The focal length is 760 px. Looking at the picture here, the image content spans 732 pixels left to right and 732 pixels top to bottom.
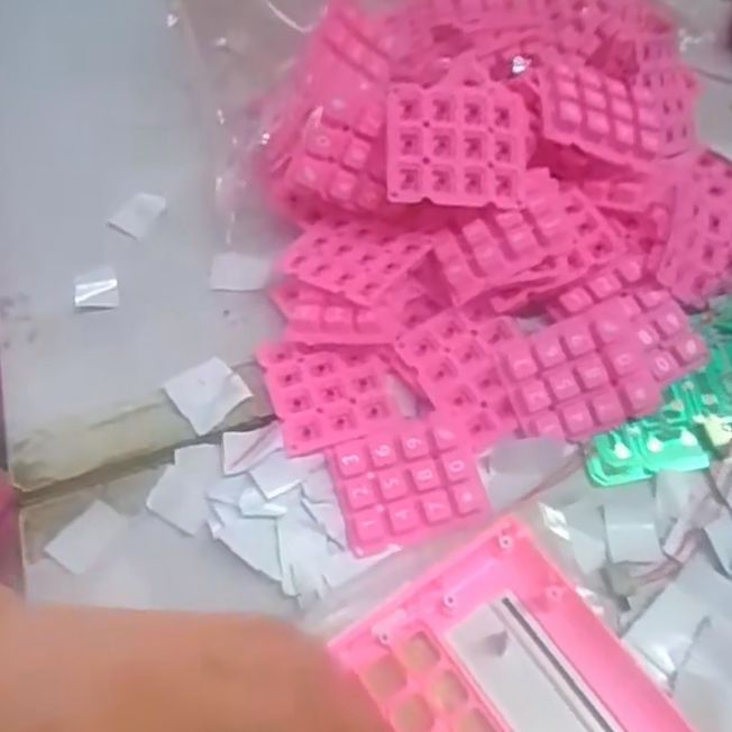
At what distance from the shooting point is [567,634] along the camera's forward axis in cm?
26.3

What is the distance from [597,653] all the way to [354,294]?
16.8 centimetres

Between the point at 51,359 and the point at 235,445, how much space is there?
10.6cm

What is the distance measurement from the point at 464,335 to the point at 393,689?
14.8 centimetres

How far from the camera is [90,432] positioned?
34.1 cm

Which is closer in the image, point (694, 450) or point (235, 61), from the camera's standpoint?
point (694, 450)

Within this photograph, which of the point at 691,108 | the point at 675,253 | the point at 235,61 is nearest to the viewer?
the point at 675,253

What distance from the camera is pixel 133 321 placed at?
1.240 feet

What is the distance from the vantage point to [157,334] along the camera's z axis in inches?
14.66

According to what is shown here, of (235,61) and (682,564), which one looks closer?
(682,564)

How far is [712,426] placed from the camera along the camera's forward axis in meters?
0.324

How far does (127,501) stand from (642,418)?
0.744 feet

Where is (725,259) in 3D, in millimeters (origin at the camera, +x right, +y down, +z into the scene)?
(166, -49, 353)

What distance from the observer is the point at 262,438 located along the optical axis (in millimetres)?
330

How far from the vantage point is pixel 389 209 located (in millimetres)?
352

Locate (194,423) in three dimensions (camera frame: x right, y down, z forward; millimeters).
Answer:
(-76, 26, 339)

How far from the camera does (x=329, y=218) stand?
0.364 metres

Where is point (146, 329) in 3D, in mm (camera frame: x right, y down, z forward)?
(-108, -18, 375)

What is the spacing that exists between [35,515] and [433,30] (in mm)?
334

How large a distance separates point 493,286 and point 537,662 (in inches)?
5.88

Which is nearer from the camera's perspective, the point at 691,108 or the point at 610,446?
the point at 610,446

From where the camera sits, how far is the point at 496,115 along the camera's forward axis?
329 mm

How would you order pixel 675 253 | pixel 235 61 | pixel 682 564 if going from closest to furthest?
pixel 682 564, pixel 675 253, pixel 235 61
